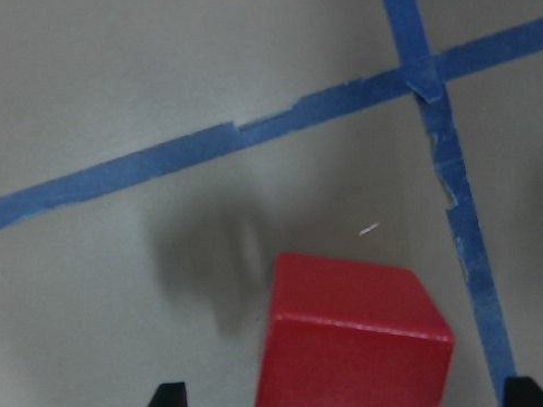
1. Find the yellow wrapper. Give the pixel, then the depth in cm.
not visible
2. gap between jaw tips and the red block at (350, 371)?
3 centimetres
